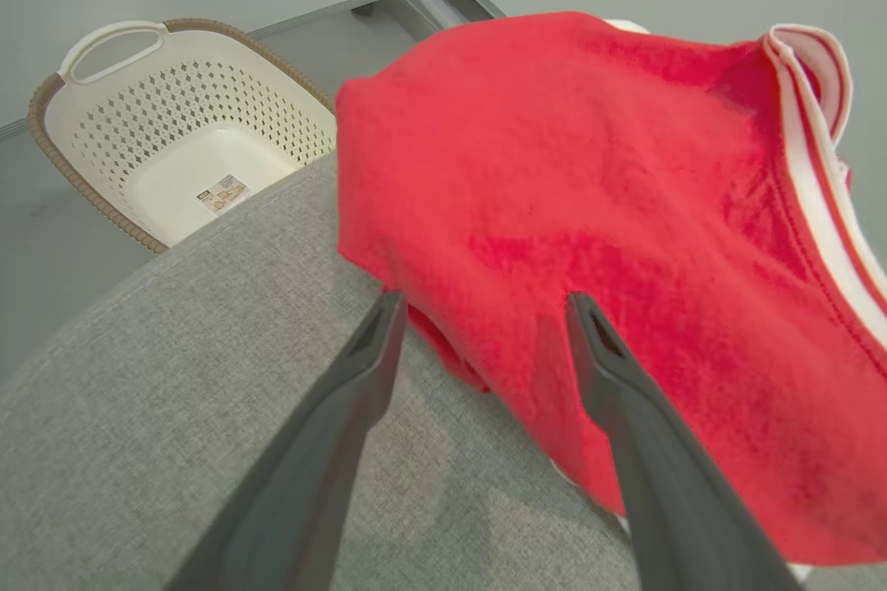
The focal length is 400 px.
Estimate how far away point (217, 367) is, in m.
0.154
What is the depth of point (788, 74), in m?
0.160
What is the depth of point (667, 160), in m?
0.155
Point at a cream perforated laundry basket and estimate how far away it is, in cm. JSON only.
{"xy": [195, 106], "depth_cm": 49.7}
